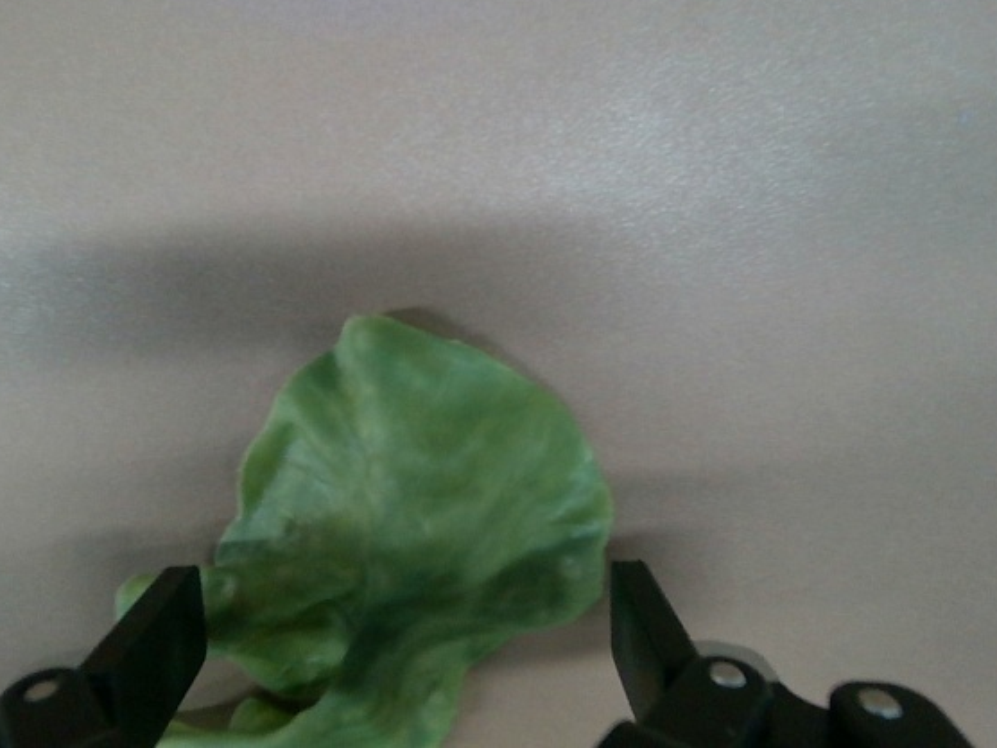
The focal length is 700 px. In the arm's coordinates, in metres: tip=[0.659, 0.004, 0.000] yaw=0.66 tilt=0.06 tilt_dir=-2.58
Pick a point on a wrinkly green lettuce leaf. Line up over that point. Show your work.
Wrinkly green lettuce leaf: pixel (420, 524)
Where the gripper would land: (408, 572)
Offset right in the image ≈ 0.004 m
Offset up in the image ≈ 0.016 m
Image right, in the arm's axes = (cos(yaw), sin(yaw)) = (cos(0.66), sin(0.66)) = (0.790, 0.613)
Image up, in the arm's axes = (-sin(yaw), cos(yaw)) = (-0.613, 0.790)
Move = offset right × image right + offset up × image up = 0.004 × (0.790, 0.613) + 0.016 × (-0.613, 0.790) = (-0.007, 0.015) m
New position = tip + move = (0.659, 0.004) + (-0.007, 0.015) = (0.652, 0.019) m
Length of the move = √((-0.007)² + 0.015²) = 0.017 m
Lined up before moving (within 0.02 m)? 0.017 < 0.02, so yes
